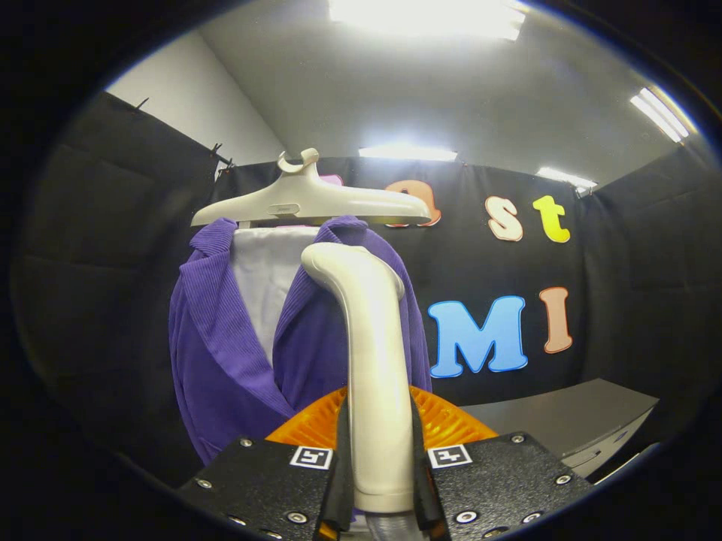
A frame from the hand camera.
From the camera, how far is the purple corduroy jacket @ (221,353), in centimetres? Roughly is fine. around 23cm
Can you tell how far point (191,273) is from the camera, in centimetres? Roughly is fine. around 25cm
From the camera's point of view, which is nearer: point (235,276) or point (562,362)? point (235,276)
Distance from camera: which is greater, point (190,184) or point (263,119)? point (263,119)
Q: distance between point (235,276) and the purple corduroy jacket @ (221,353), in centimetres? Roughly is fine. around 12cm
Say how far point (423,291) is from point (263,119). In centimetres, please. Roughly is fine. around 259cm
